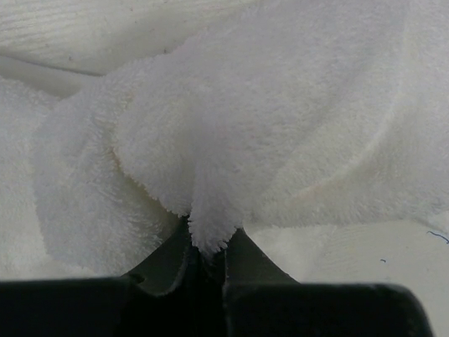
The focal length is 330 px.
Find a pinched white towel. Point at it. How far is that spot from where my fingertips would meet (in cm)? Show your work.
Where the fingertips would meet: at (216, 209), depth ≈ 14.8 cm
Pinched white towel: at (296, 119), depth ≈ 16.0 cm
Ahead = object depth − fingertip depth = 16.0 − 14.8 = 1.2 cm
Right of the fingertips ≈ 3.8 cm
Down from the fingertips ≈ -4.2 cm
Distance = √(ahead² + right² + down²) = √(1.2² + 3.8² + (-4.2)²) = 5.8 cm
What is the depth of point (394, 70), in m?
0.169
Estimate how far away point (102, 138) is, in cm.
14.6
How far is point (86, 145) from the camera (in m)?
0.145
